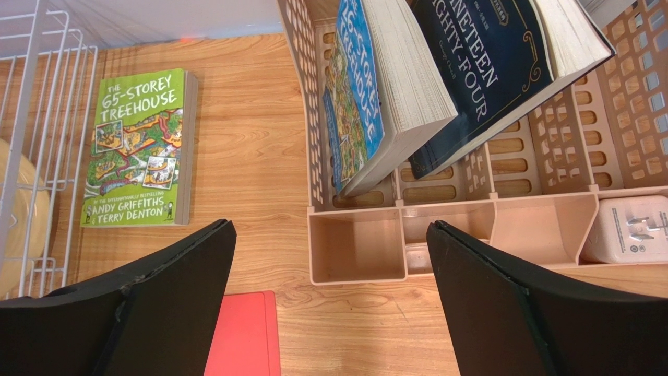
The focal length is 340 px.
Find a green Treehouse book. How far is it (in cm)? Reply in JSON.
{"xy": [142, 139], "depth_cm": 41.8}
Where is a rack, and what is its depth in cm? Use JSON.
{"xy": [47, 55], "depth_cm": 49.8}
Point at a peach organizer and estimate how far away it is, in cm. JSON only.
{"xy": [520, 176], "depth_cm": 36.4}
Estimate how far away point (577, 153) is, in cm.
29.2
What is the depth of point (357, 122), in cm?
26.4
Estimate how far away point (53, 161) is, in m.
0.458
